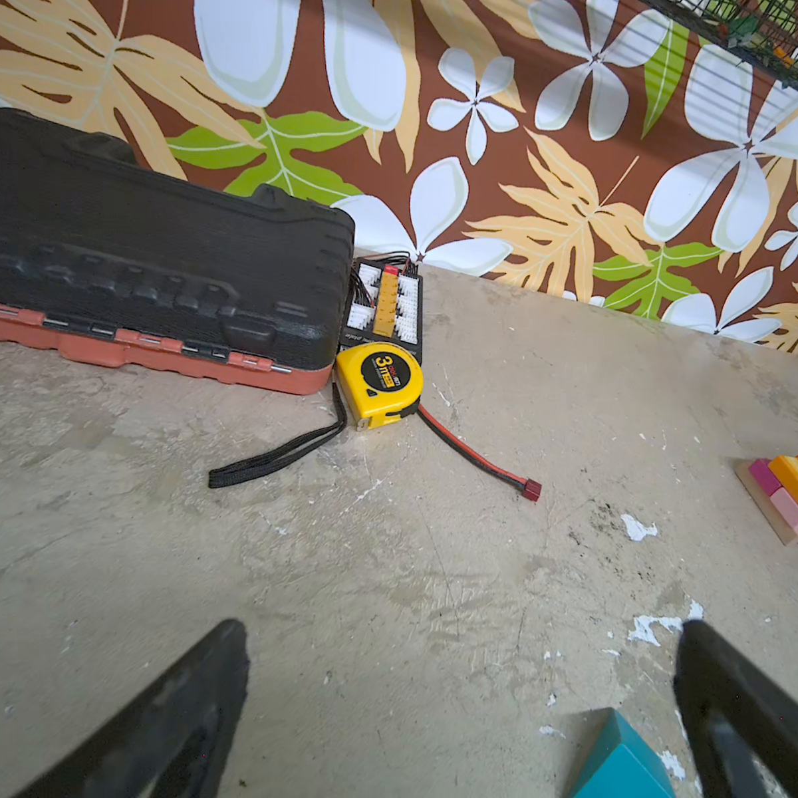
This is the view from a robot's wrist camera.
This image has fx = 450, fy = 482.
[request] Which direction word would guide someone correctly about where the teal block near <622, 771> is relative to the pink block near <759, 469>, left or right?
[reply] Left.
[request] In a horizontally flipped copy of this photo, which side would the teal block near <622, 771> be on compared with the pink block near <759, 469>, left or right?
[reply] Right.
